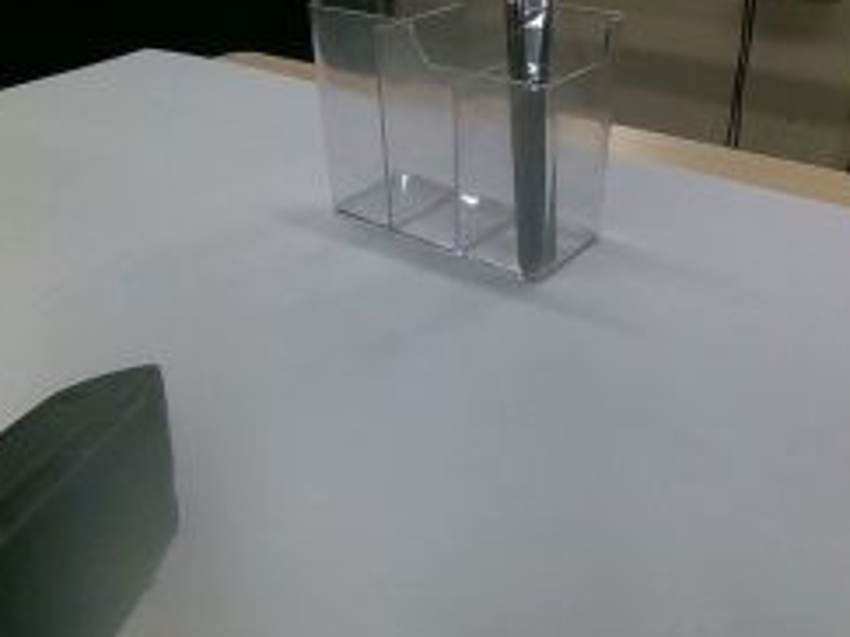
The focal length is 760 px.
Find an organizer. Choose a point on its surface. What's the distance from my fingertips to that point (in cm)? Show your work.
Where the fingertips would meet: at (523, 385), depth ≈ 11.2 cm
Organizer: at (421, 92), depth ≈ 31.3 cm
Forward = object depth - fingertip depth = 31.3 - 11.2 = 20.1 cm
Right of the fingertips ≈ -2.6 cm
Down from the fingertips ≈ -10.9 cm
Total distance = √(forward² + right² + down²) = √(20.1² + (-2.6)² + (-10.9)²) = 23.0 cm
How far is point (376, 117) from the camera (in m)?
0.337
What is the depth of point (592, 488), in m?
0.230
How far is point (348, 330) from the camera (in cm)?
30.0
